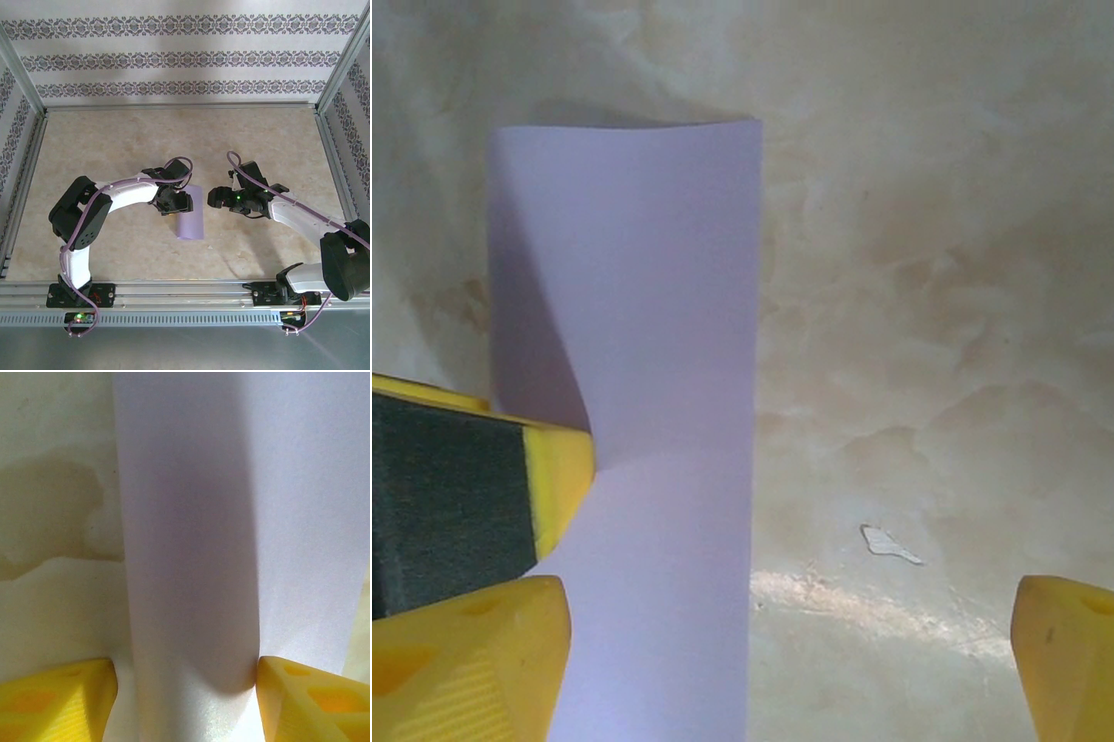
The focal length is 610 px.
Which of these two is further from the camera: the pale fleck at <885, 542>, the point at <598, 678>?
the point at <598, 678>
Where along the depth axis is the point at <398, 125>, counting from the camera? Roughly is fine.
256 millimeters
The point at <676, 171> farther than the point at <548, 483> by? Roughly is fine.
24 millimeters
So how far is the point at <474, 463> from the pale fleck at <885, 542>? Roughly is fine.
101 millimeters
